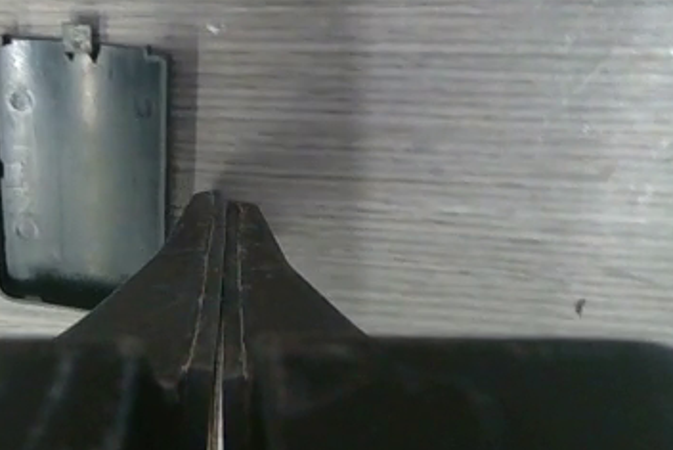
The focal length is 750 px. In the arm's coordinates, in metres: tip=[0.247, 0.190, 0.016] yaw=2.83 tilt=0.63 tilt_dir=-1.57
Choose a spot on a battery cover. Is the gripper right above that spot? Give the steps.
Battery cover: at (75, 171)
Where the gripper would land: (226, 213)
Offset right in the picture ≈ -0.031 m
Offset up in the picture ≈ 0.007 m
Picture right, in the arm's axes = (cos(yaw), sin(yaw)) = (cos(2.83), sin(2.83)) = (-0.952, 0.307)
Picture up, in the arm's axes = (-sin(yaw), cos(yaw)) = (-0.307, -0.952)
Move = offset right * picture right + offset up * picture up = -0.031 * (-0.952, 0.307) + 0.007 * (-0.307, -0.952) = (0.027, -0.016) m
Target = tip + move = (0.247, 0.190) + (0.027, -0.016) = (0.274, 0.174) m
Length of the move = sqrt(0.027^2 + (-0.016)^2) = 0.031 m
Lined up (within 0.02 m)? 0.031 >= 0.02, so no
